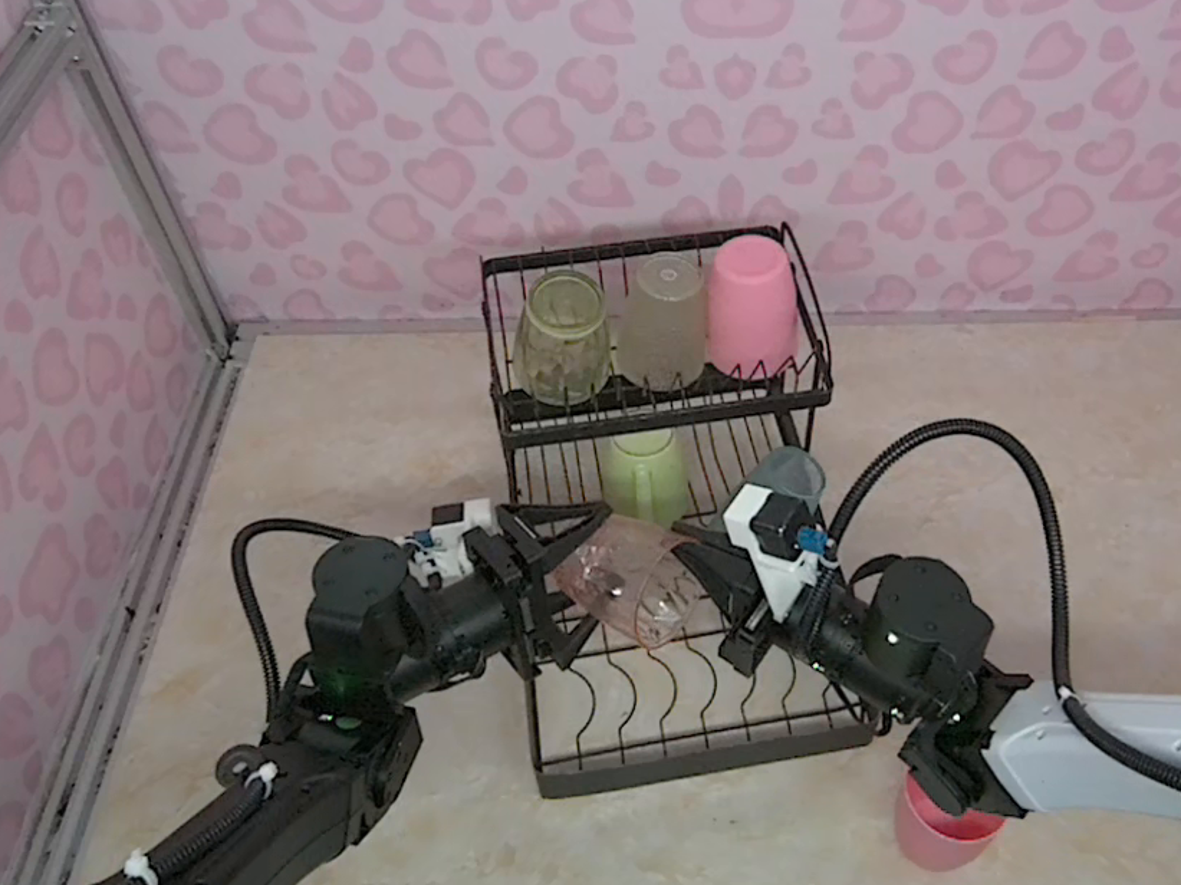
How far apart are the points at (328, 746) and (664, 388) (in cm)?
39.5
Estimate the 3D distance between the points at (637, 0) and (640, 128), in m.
0.134
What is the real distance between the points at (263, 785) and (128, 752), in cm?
45.6
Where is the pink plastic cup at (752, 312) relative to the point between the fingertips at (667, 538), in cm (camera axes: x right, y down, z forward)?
6.8, -17.2, 10.4
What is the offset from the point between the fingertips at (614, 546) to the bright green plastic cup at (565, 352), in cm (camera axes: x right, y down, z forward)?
-4.2, -14.6, 5.4
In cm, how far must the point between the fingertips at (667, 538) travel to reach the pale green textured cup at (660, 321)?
19.2
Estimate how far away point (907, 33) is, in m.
1.000
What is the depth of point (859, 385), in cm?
118.8
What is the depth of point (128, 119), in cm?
103.0
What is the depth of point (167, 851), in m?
0.510
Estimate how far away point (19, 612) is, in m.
0.919
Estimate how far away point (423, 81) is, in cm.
103.6
